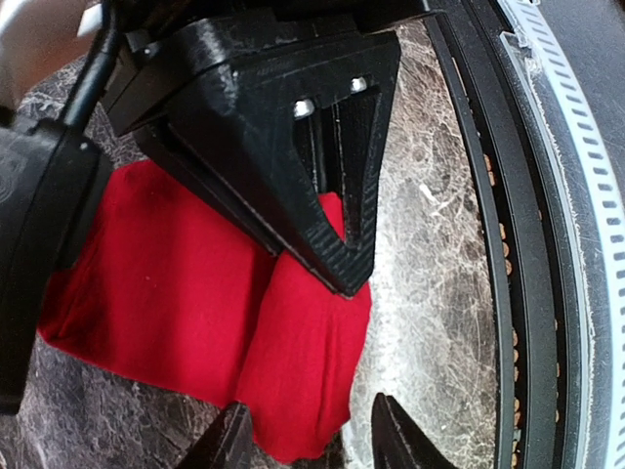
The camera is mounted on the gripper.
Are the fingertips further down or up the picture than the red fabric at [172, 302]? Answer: Down.
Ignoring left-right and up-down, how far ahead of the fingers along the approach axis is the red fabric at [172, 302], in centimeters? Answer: 3.4 centimeters.
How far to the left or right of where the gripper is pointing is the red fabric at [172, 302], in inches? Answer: 2.0 inches to the left.
